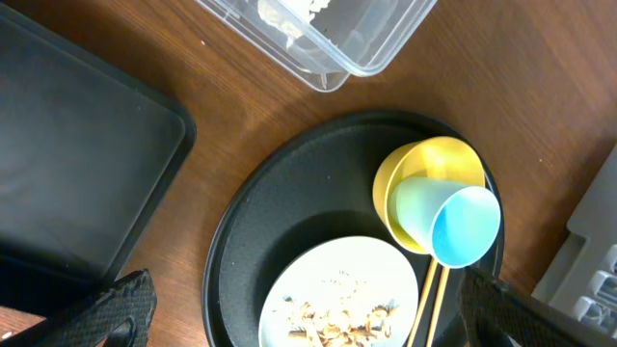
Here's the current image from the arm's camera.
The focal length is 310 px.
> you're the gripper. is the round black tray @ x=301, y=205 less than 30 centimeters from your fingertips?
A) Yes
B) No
A)
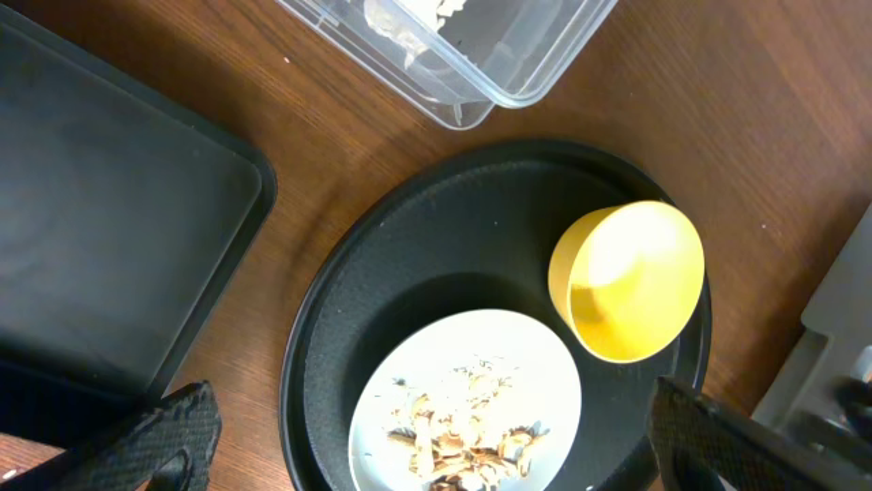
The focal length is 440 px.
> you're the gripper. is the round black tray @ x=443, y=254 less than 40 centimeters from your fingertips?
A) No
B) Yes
B)
